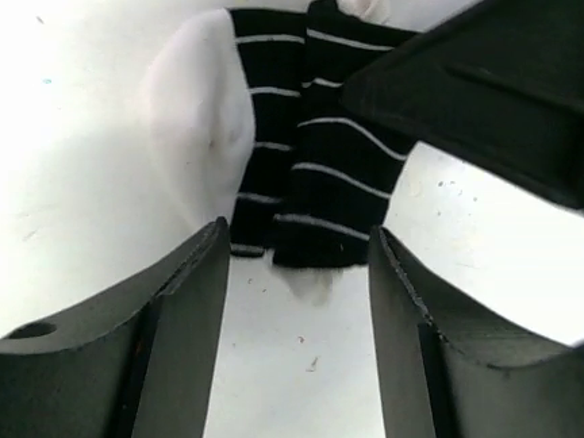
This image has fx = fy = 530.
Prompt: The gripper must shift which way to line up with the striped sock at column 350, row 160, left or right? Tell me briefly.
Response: Hmm, right.

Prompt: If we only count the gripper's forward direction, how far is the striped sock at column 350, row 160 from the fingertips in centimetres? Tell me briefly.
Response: Close to 3.8 cm.

